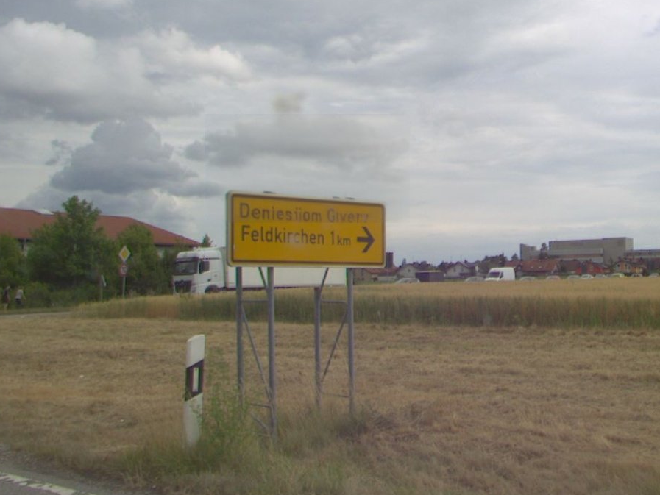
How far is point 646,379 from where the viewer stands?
33.1 ft

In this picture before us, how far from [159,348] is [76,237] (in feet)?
144

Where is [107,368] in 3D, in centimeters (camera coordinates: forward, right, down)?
(1404, -391, 212)

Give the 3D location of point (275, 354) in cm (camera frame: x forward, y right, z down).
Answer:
(1557, -107, 215)

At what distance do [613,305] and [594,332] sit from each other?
2329 mm

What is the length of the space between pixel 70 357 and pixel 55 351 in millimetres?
1935

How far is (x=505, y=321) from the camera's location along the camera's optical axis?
21069 mm

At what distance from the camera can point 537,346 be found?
50.7 feet

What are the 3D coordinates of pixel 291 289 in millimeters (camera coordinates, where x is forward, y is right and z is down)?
(28994, -1371, 1568)

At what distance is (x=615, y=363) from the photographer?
11.7 meters

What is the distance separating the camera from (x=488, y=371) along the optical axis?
465 inches

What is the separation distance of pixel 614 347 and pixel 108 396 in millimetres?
9818

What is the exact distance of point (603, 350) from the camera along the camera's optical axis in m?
13.3

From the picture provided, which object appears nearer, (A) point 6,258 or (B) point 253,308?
(B) point 253,308

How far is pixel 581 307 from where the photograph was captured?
2001cm

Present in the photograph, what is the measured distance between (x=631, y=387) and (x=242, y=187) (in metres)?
6.22

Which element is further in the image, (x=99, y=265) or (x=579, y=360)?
(x=99, y=265)

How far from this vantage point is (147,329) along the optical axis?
77.2 ft

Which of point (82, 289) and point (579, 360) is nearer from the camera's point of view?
point (579, 360)

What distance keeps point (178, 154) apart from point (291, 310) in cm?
1985

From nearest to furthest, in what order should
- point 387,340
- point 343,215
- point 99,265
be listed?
point 343,215, point 387,340, point 99,265

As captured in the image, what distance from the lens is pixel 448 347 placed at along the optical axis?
617 inches

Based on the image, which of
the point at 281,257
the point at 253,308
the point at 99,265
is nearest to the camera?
the point at 281,257
